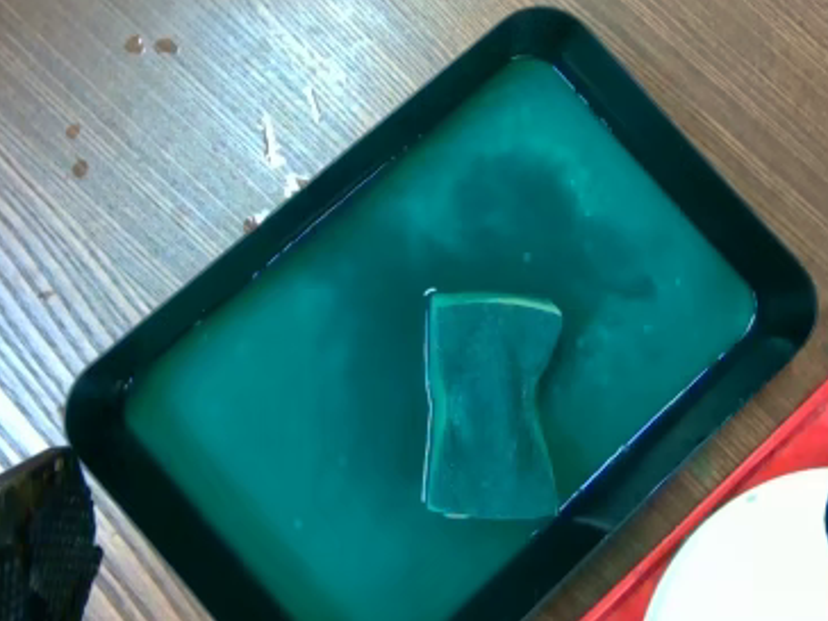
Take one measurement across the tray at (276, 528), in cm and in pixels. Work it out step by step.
Physical size: about 28.4 cm
Opposite edges: (193, 587), (702, 157)
Apparent size = sqrt((702 - 193)^2 + (587 - 157)^2) = 666 px
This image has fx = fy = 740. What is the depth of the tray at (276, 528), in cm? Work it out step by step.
Distance = focal length * physical size / apparent size = 740 * 28.4 / 666 = 31.6 cm
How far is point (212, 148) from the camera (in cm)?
34.5
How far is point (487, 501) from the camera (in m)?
0.301
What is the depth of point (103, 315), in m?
0.331
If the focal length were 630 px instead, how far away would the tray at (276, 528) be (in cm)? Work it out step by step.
Distance = focal length * physical size / apparent size = 630 * 28.4 / 666 = 26.9 cm
